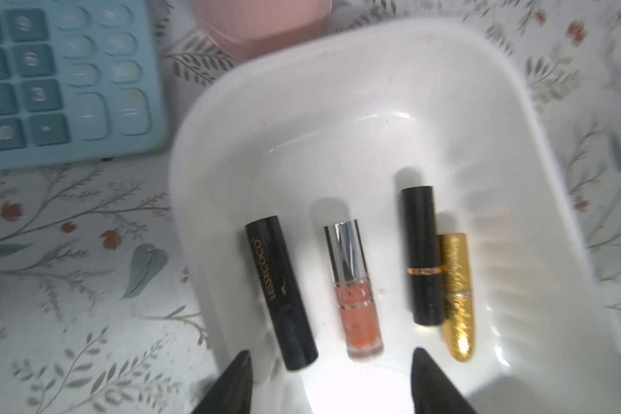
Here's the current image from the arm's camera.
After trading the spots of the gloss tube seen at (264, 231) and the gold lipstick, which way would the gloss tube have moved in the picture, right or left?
right

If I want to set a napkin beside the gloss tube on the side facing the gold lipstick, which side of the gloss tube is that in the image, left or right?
right

